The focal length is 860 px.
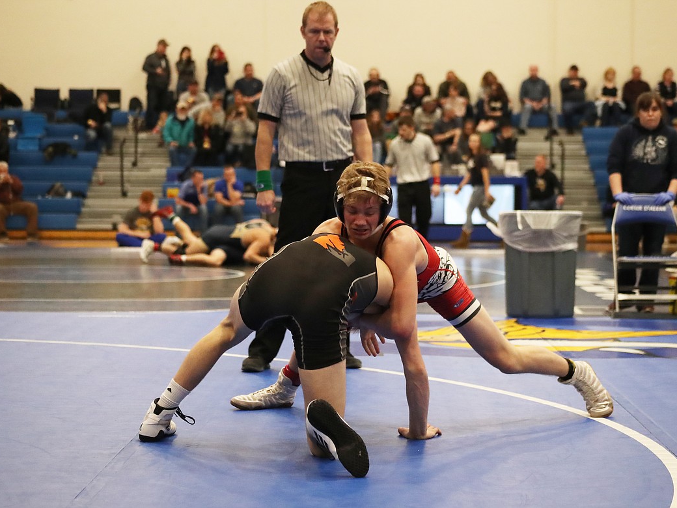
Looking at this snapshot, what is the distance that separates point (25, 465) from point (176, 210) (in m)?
12.0

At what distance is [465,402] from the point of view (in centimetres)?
362

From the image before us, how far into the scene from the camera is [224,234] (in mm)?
10205

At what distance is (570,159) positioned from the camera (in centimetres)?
1700

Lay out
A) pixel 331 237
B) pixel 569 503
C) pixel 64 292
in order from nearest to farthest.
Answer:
pixel 569 503 < pixel 331 237 < pixel 64 292

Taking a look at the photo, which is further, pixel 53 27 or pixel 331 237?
pixel 53 27

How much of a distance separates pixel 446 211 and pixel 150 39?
8549 millimetres

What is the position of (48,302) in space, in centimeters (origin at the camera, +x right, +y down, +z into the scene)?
(-226, 38, 672)

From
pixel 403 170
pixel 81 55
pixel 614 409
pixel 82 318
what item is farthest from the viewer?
pixel 81 55

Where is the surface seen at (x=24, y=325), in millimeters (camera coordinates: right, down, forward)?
(-2031, 465, 5579)

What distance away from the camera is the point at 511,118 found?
58.9ft

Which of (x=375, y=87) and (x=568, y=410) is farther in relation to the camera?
(x=375, y=87)

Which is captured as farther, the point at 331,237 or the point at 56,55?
the point at 56,55

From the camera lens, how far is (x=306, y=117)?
14.2ft

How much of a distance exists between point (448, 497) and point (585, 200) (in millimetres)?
14412

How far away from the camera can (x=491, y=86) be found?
17.3 m

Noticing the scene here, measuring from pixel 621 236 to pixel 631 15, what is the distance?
13.6 metres

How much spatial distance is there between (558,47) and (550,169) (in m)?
4.35

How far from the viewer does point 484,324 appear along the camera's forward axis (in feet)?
10.6

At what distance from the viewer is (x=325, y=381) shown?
277 cm

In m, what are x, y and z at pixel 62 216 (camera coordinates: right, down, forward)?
(-5.10, -0.69, 15.94)

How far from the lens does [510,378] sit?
4.12m

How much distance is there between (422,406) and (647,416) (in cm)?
99
